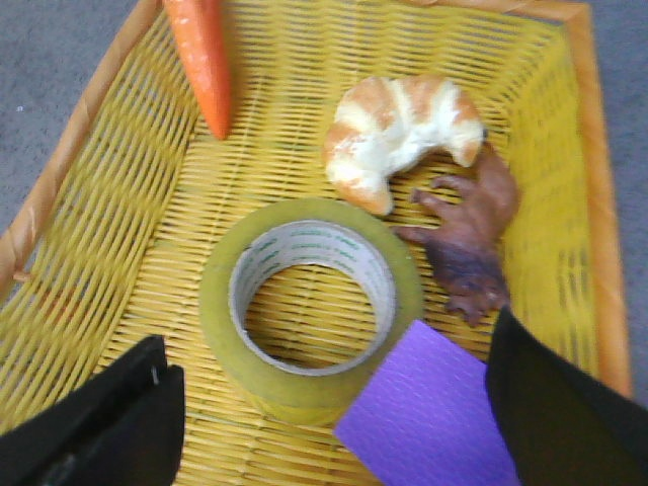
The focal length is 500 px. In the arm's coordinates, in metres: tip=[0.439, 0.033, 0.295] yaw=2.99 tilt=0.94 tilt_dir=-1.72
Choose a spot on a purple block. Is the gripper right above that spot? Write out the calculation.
Purple block: pixel (419, 425)
Going straight down, the gripper lands at: (337, 447)
Offset right in the image: about 0.032 m
Offset up in the image: about 0.006 m
Image right, in the arm's axes = (cos(yaw), sin(yaw)) = (cos(2.99), sin(2.99)) = (-0.989, 0.151)
Image up, in the arm's axes = (-sin(yaw), cos(yaw)) = (-0.151, -0.989)
Move = offset right * image right + offset up * image up = 0.032 * (-0.989, 0.151) + 0.006 * (-0.151, -0.989) = (-0.033, -0.001) m
Goal = tip + move = (0.439, 0.033) + (-0.033, -0.001) = (0.406, 0.032) m
Distance to move = sqrt((-0.033)^2 + (-0.001)^2) = 0.033 m
Lined up (within 0.02 m)? 0.033 >= 0.02, so no
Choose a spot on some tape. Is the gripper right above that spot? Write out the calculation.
Tape: pixel (300, 232)
Going straight down, the gripper lands at: (337, 447)
Offset right in the image: about -0.017 m
Offset up in the image: about 0.112 m
Image right, in the arm's axes = (cos(yaw), sin(yaw)) = (cos(2.99), sin(2.99)) = (-0.989, 0.151)
Image up, in the arm's axes = (-sin(yaw), cos(yaw)) = (-0.151, -0.989)
Move = offset right * image right + offset up * image up = -0.017 * (-0.989, 0.151) + 0.112 * (-0.151, -0.989) = (0.000, -0.113) m
Goal = tip + move = (0.439, 0.033) + (0.000, -0.113) = (0.439, -0.080) m
Distance to move = sqrt(0.000^2 + (-0.113)^2) = 0.113 m
Lined up (within 0.02 m)? 0.113 >= 0.02, so no
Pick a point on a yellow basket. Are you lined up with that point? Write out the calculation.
Yellow basket: pixel (111, 238)
Going straight down, the gripper lands at: (337, 447)
Offset right in the image: about -0.130 m
Offset up in the image: about 0.124 m
Image right, in the arm's axes = (cos(yaw), sin(yaw)) = (cos(2.99), sin(2.99)) = (-0.989, 0.151)
Image up, in the arm's axes = (-sin(yaw), cos(yaw)) = (-0.151, -0.989)
Move = offset right * image right + offset up * image up = -0.130 * (-0.989, 0.151) + 0.124 * (-0.151, -0.989) = (0.110, -0.142) m
Goal = tip + move = (0.439, 0.033) + (0.110, -0.142) = (0.549, -0.109) m
Distance to move = sqrt(0.110^2 + (-0.142)^2) = 0.180 m
Lined up (within 0.02 m)? 0.180 >= 0.02, so no
